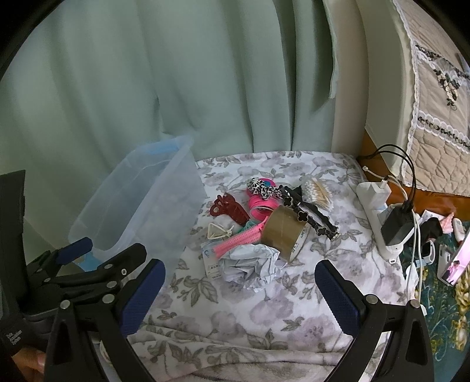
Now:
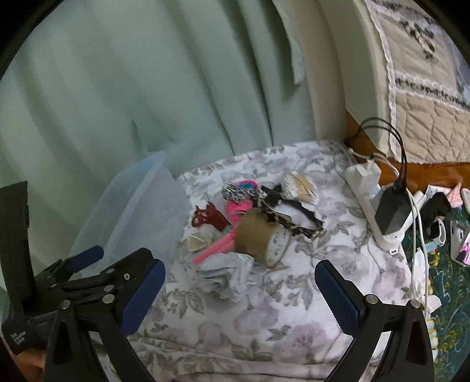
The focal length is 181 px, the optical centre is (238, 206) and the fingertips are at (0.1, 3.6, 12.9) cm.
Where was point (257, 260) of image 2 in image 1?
[281, 254]
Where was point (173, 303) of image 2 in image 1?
[184, 290]
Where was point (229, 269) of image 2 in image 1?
[259, 260]
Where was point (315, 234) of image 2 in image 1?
[334, 237]
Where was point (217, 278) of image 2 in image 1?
[245, 268]
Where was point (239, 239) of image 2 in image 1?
[267, 233]
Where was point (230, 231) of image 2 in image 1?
[255, 224]
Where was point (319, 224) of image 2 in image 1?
[334, 228]
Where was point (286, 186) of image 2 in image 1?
[307, 190]
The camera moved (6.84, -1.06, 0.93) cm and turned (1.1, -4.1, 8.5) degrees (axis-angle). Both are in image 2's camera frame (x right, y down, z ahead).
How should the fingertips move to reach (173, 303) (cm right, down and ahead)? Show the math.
Match in image 1: (184, 290)
Lens distortion: too large to triangulate
Estimated depth: about 29.4 cm
Right of the camera: about -12.3 cm
Down from the camera: about 18.5 cm
From the fingertips = (right, down, depth) - fingertips = (-12.3, 18.5, 29.4) - (0.1, 3.6, 12.9) = (-12.4, 14.9, 16.5) cm
Between the fingers? no
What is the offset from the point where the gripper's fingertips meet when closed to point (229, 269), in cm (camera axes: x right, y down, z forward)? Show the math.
Match in image 1: (259, 260)
Lens distortion: small
Corrected for the turn = (259, 260) rotated by (-1.1, 4.1, -8.5) degrees = (281, 260)
Shift in x = 281 - 229 = 52 px
Pixels from centre = 281 - 238 = 43 px
Depth = (focal length * move right - pixels from centre * move ahead) / shift = (181 * 6.84 - 43 * 0.93) / 52 = (1238.04 - 39.99) / 52 = 1198.05 / 52 = 23.0 cm
Right of the camera: about -1.1 cm
Down from the camera: about 8.4 cm
From the fingertips = (right, down, depth) - fingertips = (-1.1, 8.4, 23.0) - (0.1, 3.6, 12.9) = (-1.2, 4.8, 10.1) cm
Between the fingers? no
